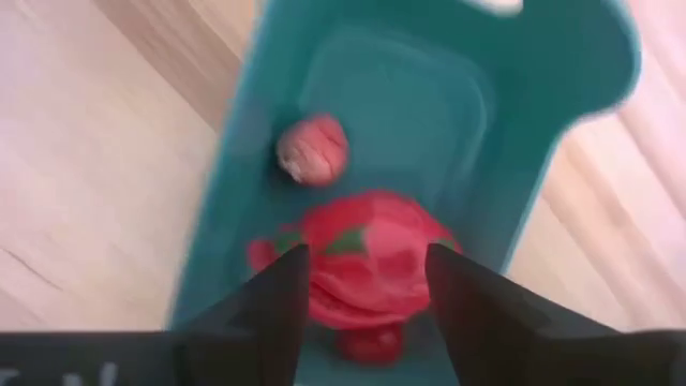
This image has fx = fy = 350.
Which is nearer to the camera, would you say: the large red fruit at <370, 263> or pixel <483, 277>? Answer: Pixel <483, 277>.
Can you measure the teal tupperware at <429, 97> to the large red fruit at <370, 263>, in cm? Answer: About 8.0 centimeters.
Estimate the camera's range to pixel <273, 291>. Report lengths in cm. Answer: About 7.2 centimeters.
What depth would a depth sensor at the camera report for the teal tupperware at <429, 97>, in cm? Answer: About 15.2 centimeters.
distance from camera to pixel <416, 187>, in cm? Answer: About 15.6 centimeters.
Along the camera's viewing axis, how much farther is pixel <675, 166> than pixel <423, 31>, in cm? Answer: About 2.8 centimeters.
